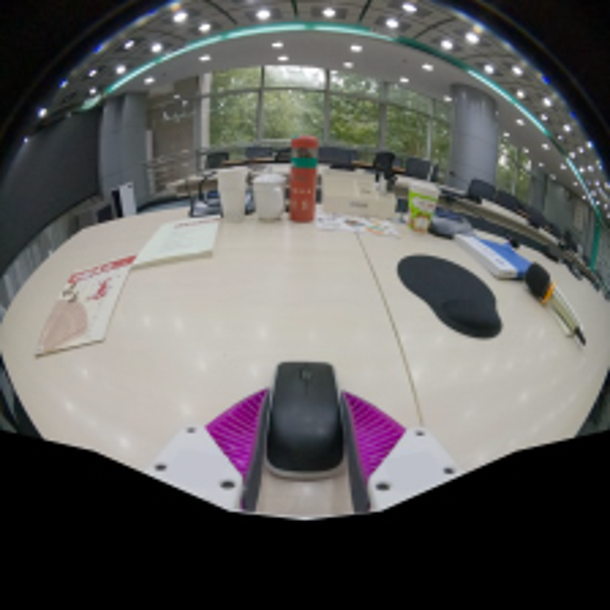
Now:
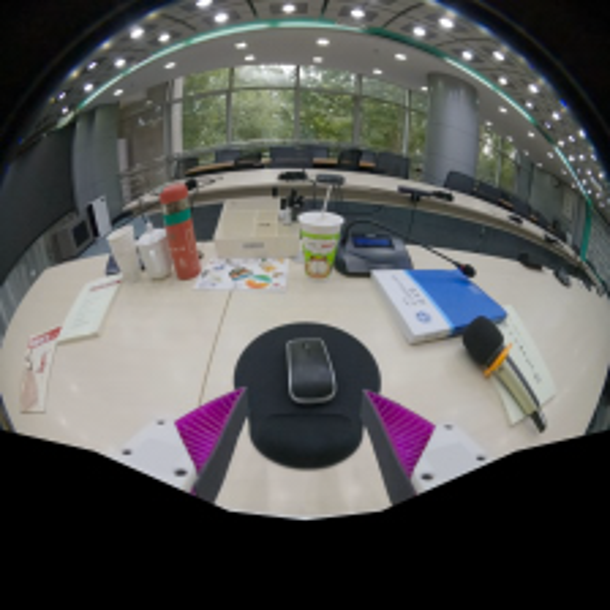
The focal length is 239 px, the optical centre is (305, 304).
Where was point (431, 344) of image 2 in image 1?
[507, 281]
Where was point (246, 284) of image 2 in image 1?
[366, 230]
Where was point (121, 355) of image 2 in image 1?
[260, 267]
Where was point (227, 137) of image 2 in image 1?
[256, 135]
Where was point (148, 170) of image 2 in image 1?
[174, 162]
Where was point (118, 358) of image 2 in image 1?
[257, 268]
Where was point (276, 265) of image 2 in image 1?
[380, 222]
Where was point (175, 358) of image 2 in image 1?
[335, 267]
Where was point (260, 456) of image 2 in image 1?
[451, 329]
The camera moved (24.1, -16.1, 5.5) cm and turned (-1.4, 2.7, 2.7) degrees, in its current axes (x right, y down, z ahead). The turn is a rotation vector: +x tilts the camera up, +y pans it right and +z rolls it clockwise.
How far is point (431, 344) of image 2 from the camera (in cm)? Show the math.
In image 1: (507, 281)
Lens distortion: too large to triangulate
Depth ≈ 38.2 cm
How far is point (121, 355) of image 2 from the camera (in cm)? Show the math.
In image 1: (260, 267)
Lens distortion: too large to triangulate
Depth ≈ 32.9 cm
